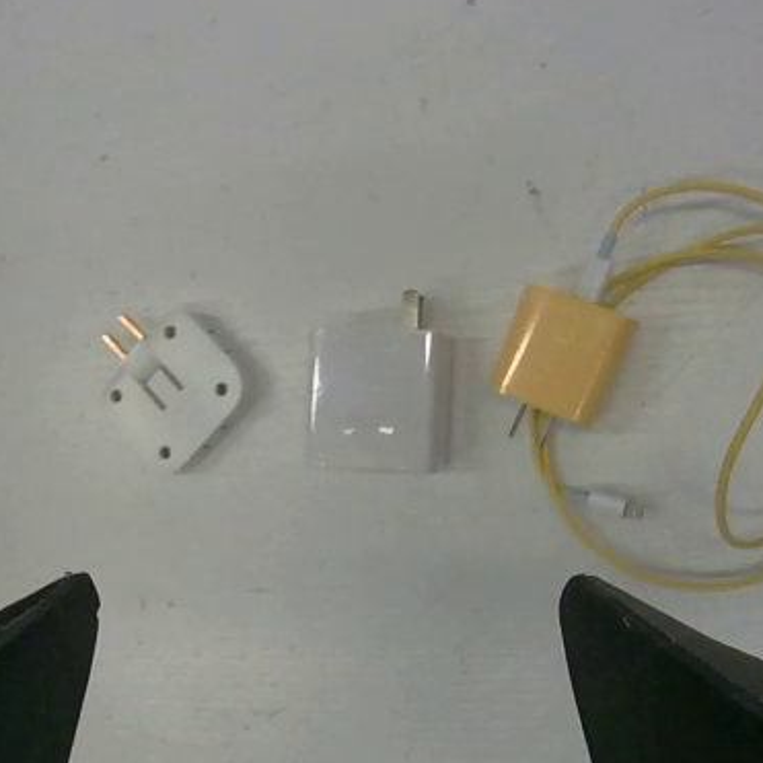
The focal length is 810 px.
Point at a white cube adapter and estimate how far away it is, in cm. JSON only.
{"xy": [381, 379], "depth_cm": 31.7}
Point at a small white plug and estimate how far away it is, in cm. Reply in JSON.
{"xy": [175, 391], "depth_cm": 36.0}
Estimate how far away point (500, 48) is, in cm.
31.9
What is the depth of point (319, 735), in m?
0.370
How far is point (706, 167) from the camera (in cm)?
30.0
